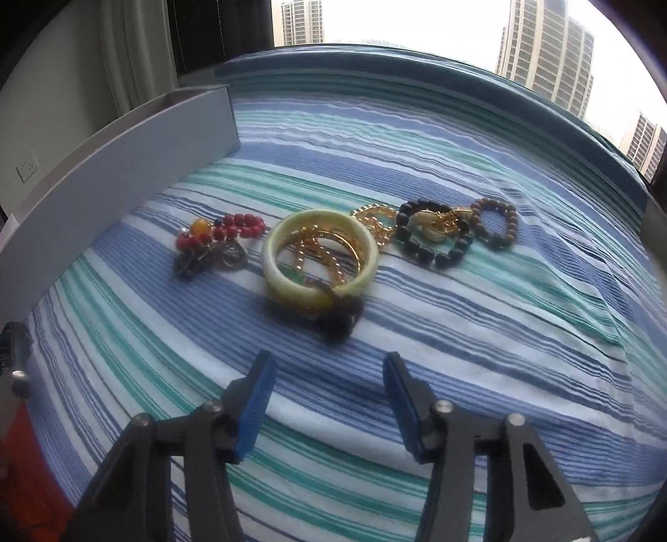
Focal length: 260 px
Is the distance from the camera to point [353, 172] smaller than the distance from the camera to point [349, 484]?
no
Tell me the distance between the camera and point [473, 343].
approximately 14.0 centimeters
In three-dimensional space, how far apart are point [353, 172] and point [473, 343]?
approximately 19.7 centimeters
What distance separates point [235, 78] from the camera?
approximately 48.8 centimeters
I'd like to know the distance between point [513, 322] and point [235, 78].
approximately 78.7 centimeters
What is the depth value of point [312, 87]?
approximately 44.7 centimeters
